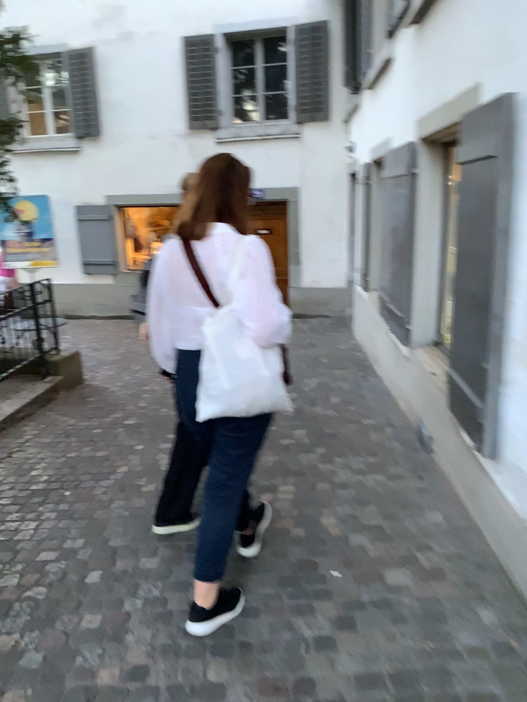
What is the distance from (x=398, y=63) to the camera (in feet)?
14.7

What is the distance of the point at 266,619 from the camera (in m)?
2.18

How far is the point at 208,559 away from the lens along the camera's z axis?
209 centimetres

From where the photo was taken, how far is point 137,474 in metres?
3.66

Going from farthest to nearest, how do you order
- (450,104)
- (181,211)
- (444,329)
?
(444,329) → (450,104) → (181,211)

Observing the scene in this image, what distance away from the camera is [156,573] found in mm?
2549

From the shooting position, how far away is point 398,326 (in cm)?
465

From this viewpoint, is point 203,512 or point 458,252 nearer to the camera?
point 203,512

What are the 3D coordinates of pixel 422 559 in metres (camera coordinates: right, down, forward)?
(0.68, 0.92, 2.48)

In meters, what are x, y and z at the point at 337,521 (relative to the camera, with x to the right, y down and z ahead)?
(0.37, 0.88, 2.88)

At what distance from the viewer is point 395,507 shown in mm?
2975

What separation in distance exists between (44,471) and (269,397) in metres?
2.53

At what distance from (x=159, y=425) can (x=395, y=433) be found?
181cm

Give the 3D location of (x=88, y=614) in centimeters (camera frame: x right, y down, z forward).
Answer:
(-68, 106, 228)

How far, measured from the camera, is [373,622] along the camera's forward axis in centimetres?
210

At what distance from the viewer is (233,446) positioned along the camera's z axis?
79.1 inches

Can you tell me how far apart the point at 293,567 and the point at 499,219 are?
1658mm

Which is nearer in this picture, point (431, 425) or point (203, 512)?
point (203, 512)

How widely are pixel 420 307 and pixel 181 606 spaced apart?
272cm

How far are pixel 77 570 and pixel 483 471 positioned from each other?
1.84 metres

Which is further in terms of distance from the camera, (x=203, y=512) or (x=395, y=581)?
(x=395, y=581)

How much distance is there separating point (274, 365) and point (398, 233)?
300 cm

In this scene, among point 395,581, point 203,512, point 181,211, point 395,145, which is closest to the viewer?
point 181,211
